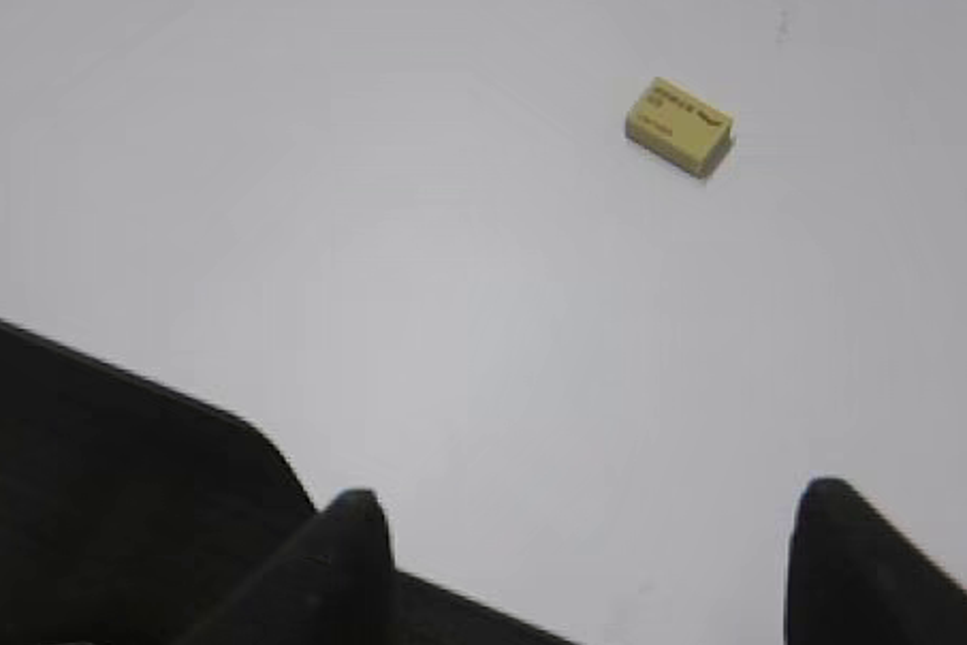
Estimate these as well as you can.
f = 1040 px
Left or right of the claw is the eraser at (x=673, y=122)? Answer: right
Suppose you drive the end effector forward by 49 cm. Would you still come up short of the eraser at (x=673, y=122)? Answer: no
